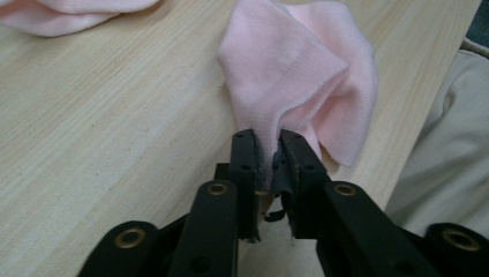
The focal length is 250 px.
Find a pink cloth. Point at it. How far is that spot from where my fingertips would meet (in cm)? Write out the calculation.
Where the fingertips would meet: at (265, 155), depth ≈ 11.4 cm
Pink cloth: at (295, 53), depth ≈ 9.6 cm
Ahead = object depth − fingertip depth = 9.6 − 11.4 = -1.8 cm
Right of the fingertips ≈ 1.0 cm
Down from the fingertips ≈ -4.0 cm
Straight-line distance = √(ahead² + right² + down²) = √((-1.8)² + 1.0² + (-4.0)²) = 4.5 cm
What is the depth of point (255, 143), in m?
0.094
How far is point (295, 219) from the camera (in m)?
0.076
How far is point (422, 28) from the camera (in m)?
0.160
